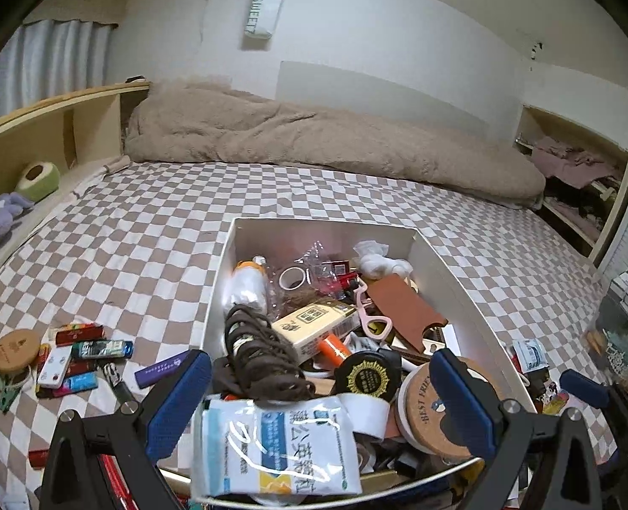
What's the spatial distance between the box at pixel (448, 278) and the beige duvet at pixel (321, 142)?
Close to 74.2cm.
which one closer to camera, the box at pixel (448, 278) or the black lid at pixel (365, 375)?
the black lid
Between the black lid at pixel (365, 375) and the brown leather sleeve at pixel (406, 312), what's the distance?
10.1cm or so.
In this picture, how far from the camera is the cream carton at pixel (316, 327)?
I'd estimate 22.6cm.
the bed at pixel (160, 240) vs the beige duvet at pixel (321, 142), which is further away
The beige duvet is further.
